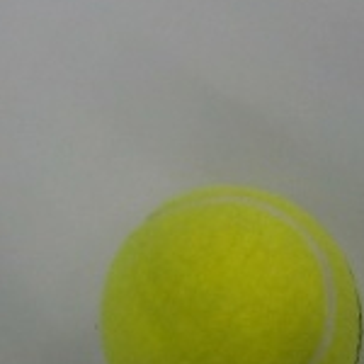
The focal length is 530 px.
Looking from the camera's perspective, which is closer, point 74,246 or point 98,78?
point 74,246

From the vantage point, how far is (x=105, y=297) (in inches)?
5.13

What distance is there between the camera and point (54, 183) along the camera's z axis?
19.9 centimetres

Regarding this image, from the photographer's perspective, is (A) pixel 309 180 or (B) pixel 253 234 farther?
(A) pixel 309 180

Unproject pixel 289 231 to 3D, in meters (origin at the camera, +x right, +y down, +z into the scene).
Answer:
(0.024, 0.011, 0.121)

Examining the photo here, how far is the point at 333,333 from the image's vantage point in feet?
0.382

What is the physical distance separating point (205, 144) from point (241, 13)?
5.9cm

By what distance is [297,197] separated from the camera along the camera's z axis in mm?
183

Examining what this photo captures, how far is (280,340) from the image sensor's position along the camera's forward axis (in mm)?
110

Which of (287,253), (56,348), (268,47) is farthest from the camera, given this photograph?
(268,47)

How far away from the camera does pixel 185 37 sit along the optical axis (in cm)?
21.2

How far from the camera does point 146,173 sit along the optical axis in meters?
0.195

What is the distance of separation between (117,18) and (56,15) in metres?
0.029

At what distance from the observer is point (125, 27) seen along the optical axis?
8.58 inches

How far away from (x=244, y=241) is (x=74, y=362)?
0.296 ft

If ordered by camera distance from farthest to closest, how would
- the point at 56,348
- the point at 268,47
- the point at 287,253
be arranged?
the point at 268,47 → the point at 56,348 → the point at 287,253

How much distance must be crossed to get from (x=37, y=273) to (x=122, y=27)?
4.14 inches

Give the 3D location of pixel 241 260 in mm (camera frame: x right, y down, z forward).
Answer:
(12, 16, 114)

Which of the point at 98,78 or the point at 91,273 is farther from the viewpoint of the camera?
the point at 98,78

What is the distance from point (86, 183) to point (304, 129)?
0.082 m

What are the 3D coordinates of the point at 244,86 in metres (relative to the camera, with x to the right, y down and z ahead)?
(0.023, -0.037, 0.200)

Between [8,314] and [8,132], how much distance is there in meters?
0.071

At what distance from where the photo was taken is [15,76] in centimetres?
21.9
